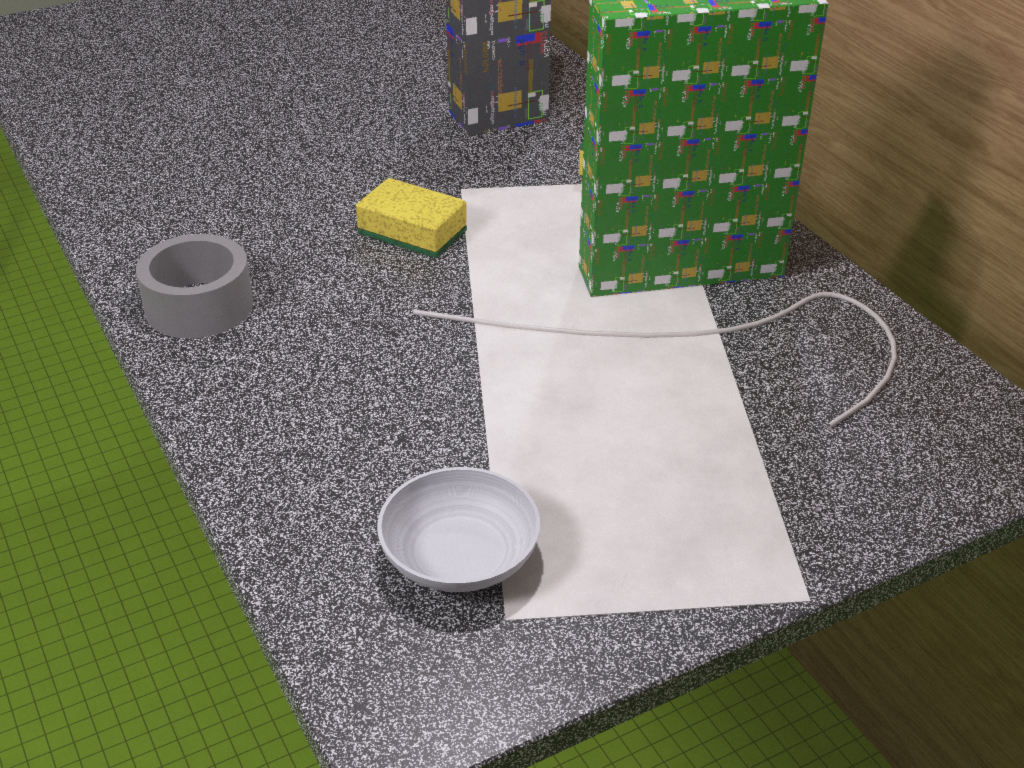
Q: When you look at this picture and think about how far things are from the camera, which would you say is nearer, the box at x=694, y=139 or the bowl at x=458, y=528? Answer in a sentence.
A: Of the bowl at x=458, y=528 and the box at x=694, y=139, the one nearer the lens is the bowl.
Q: Who is nearer to the camera, the spot at x=776, y=398 or the spot at x=849, y=135? Answer in a sentence.
A: In the depth comparison of the spot at x=776, y=398 and the spot at x=849, y=135, the closer one is the spot at x=776, y=398.
Q: In this picture, how far from the camera is the spot at x=196, y=361? Answer in a sentence.
A: The estimated depth of the spot at x=196, y=361 from the camera is 45.9 inches.
Q: Let me check the distance from the spot at x=208, y=294 to the bowl at x=458, y=528. Answer in a sentence.
A: Measured point to point, the spot at x=208, y=294 and the bowl at x=458, y=528 are 13.4 inches apart.
Q: How much distance separates the camera from the spot at x=762, y=158? Answer in a sentence.
A: From where the picture was taken, the spot at x=762, y=158 is about 46.4 inches away.
Q: Relative to the camera, is the spot at x=415, y=541 nearer than the spot at x=28, y=3? Write 1 for yes and 0 for no.
A: 1
